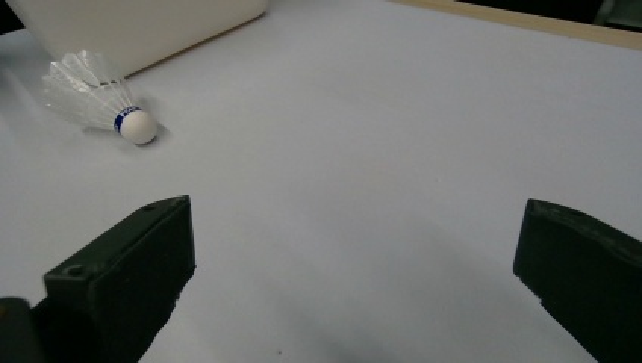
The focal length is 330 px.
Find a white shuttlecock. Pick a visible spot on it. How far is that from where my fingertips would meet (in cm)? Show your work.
Where the fingertips would meet: pixel (346, 206), depth ≈ 11.2 cm
White shuttlecock: pixel (88, 94), depth ≈ 24.4 cm
Ahead = object depth - fingertip depth = 24.4 - 11.2 = 13.2 cm
Right of the fingertips ≈ -18.2 cm
Down from the fingertips ≈ -7.4 cm
Straight-line distance = √(ahead² + right² + down²) = √(13.2² + (-18.2)² + (-7.4)²) = 23.7 cm
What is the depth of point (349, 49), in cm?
33.5
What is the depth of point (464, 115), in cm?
24.3
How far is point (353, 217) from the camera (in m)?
0.188
